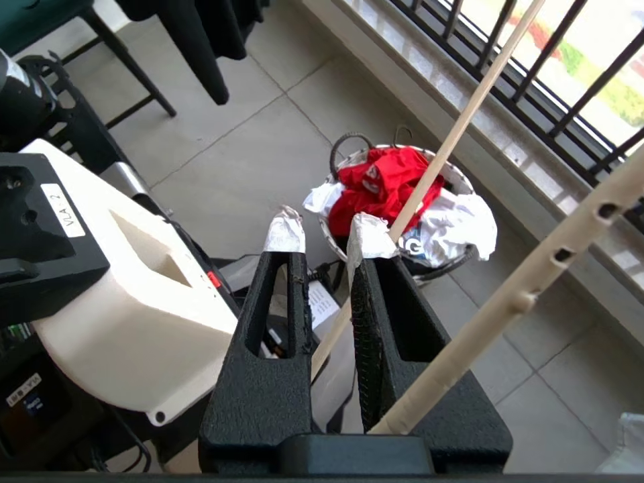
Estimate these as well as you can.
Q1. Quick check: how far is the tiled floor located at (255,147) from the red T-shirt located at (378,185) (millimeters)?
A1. ~674 millimeters

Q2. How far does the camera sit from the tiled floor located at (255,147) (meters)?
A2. 1.504 meters or so.

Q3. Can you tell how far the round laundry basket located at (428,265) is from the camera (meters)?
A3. The camera is 1.014 meters from the round laundry basket located at (428,265).

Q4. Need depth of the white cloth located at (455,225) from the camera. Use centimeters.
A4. Roughly 100.8 centimeters from the viewpoint.

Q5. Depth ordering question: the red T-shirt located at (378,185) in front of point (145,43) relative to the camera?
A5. yes

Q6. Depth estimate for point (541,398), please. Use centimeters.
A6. The depth is 122.6 centimeters.

